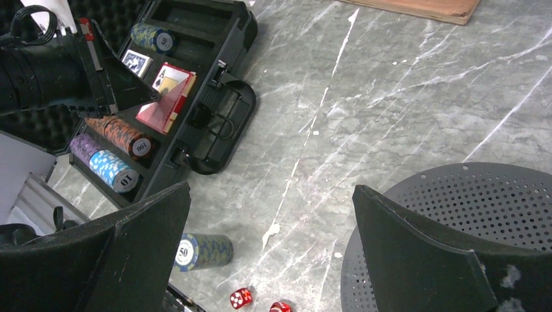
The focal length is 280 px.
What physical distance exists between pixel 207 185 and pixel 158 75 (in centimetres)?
17.5

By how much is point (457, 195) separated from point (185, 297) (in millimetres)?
337

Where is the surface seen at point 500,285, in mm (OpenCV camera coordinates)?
(40, 24, 51)

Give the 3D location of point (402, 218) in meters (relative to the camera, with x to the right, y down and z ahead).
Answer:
(0.041, 0.022, 0.096)

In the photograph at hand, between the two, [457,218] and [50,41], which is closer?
[457,218]

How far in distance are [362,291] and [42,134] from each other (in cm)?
55.1

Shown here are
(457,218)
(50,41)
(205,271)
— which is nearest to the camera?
(457,218)

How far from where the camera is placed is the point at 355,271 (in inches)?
8.92

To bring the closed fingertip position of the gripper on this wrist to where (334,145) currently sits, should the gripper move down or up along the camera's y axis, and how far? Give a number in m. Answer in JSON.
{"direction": "up", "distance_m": 0.029}

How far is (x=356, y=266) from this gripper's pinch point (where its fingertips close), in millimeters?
125

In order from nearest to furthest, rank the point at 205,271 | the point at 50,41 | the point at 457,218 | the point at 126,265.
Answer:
the point at 126,265 → the point at 457,218 → the point at 50,41 → the point at 205,271

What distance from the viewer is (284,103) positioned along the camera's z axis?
377 millimetres

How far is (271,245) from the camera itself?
33.4cm

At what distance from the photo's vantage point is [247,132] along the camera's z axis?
0.391 meters

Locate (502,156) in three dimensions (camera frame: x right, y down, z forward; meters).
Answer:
(0.207, 0.002, 0.261)

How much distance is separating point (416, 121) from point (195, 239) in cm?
26.9

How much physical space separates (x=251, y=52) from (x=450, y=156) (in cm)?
30.2

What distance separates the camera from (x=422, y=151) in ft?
0.955

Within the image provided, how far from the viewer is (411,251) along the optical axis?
0.272 feet

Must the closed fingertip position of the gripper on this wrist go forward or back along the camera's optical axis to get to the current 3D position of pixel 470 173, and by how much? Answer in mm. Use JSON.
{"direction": "forward", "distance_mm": 61}

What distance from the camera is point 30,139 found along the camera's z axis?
1.527ft

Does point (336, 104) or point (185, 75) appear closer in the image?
point (336, 104)

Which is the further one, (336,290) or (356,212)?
(336,290)

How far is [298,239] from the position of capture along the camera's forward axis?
32.2 cm

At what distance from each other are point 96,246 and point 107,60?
30.6 centimetres

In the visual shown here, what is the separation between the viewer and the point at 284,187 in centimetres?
34.6

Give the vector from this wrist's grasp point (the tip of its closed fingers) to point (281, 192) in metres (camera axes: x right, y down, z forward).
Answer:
(0.006, 0.027, 0.197)
